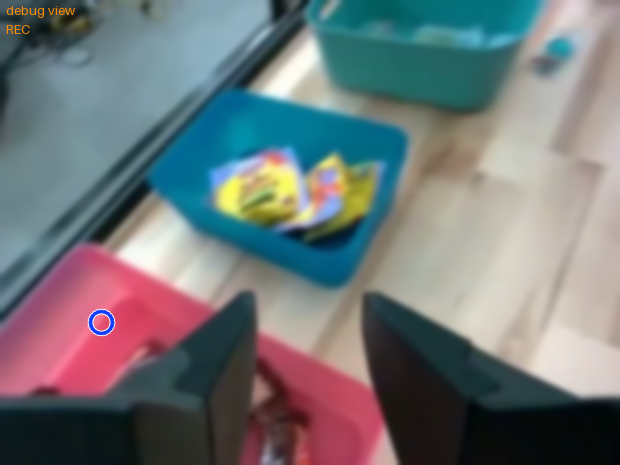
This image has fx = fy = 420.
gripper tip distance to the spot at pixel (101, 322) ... 29.4 cm
